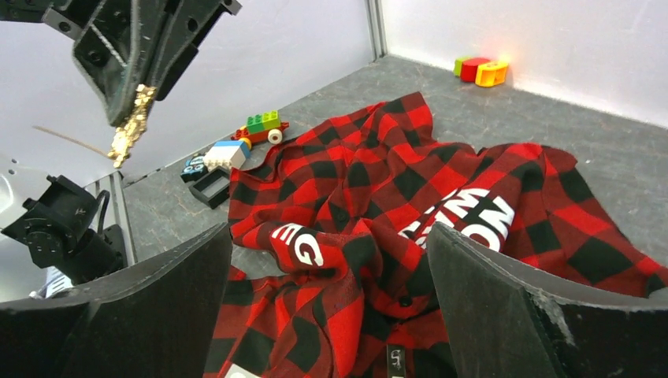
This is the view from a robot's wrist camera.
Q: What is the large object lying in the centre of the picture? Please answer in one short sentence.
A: It is a piece of red and black checked fabric with white lettering.
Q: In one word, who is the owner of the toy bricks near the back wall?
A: Unknown
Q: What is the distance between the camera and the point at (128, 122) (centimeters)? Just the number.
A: 17.4
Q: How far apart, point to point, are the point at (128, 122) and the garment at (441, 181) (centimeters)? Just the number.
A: 36.5
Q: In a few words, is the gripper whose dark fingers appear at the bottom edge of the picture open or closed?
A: It is open.
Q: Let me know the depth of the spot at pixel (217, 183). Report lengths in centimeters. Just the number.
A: 60.4
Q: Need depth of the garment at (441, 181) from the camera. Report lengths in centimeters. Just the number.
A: 44.2
